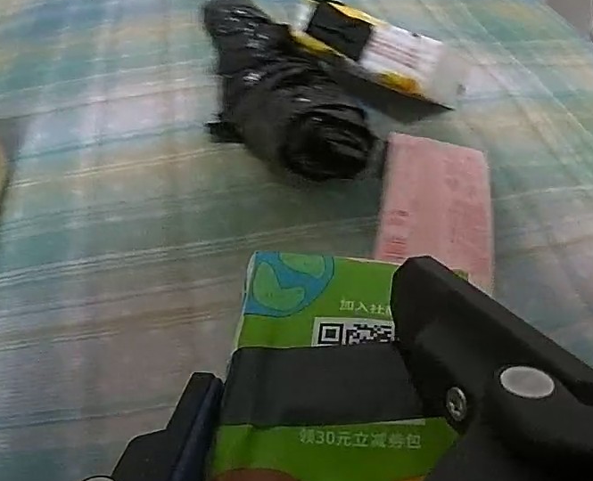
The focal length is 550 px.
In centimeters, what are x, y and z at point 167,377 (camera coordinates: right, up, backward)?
(-3.8, -3.9, -15.2)

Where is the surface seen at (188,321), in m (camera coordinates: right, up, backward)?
(-0.033, -0.025, -0.166)

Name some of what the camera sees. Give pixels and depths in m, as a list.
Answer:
- plaid table [111, 237]: 0.189 m
- green tissue pack [325, 408]: 0.101 m

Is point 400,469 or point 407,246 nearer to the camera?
point 400,469

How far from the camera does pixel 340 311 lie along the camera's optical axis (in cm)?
11.5

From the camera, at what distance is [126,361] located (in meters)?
0.156

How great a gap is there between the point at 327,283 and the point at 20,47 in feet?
0.929

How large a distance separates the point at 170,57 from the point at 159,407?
19.7 centimetres

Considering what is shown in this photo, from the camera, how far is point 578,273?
180 millimetres

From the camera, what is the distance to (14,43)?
30.1 cm

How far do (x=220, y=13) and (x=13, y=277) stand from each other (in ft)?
0.443

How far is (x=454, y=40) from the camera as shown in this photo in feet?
0.978

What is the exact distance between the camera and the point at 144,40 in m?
0.292

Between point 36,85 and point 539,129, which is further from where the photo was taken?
point 36,85

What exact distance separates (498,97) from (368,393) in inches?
8.04

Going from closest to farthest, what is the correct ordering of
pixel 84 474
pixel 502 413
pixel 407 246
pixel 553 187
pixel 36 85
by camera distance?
pixel 502 413
pixel 84 474
pixel 407 246
pixel 553 187
pixel 36 85

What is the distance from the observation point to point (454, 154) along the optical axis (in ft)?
0.687

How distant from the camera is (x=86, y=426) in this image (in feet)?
0.461
